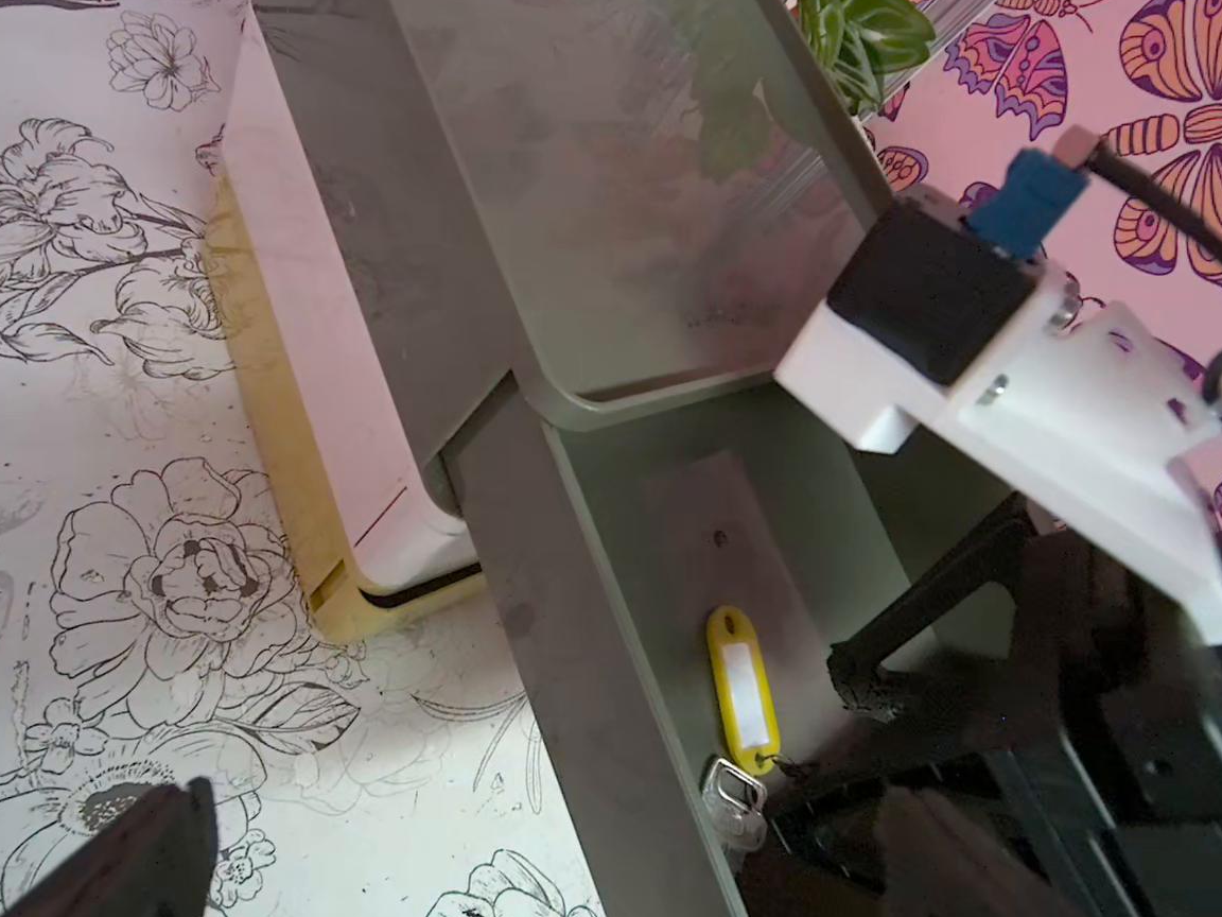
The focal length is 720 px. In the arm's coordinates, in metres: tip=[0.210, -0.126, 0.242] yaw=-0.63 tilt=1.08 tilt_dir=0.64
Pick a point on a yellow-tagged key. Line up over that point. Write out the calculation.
Yellow-tagged key: pixel (734, 642)
Spot straight below the gripper: (249, 860)
Error right in the image ≈ 0.113 m
Error up in the image ≈ 0.056 m
Image right, in the arm's axes = (cos(yaw), sin(yaw)) = (cos(-0.63), sin(-0.63)) = (0.808, -0.589)
Image up, in the arm's axes = (-sin(yaw), cos(yaw)) = (0.589, 0.808)
Move = error right × image right + error up × image up = 0.113 × (0.808, -0.589) + 0.056 × (0.589, 0.808) = (0.124, -0.021) m
New position = tip + move = (0.210, -0.126) + (0.124, -0.021) = (0.334, -0.147) m
Distance to move = √(0.124² + (-0.021)²) = 0.126 m
Lined up to begin with (within 0.02 m)? 0.126 ≥ 0.02, so no
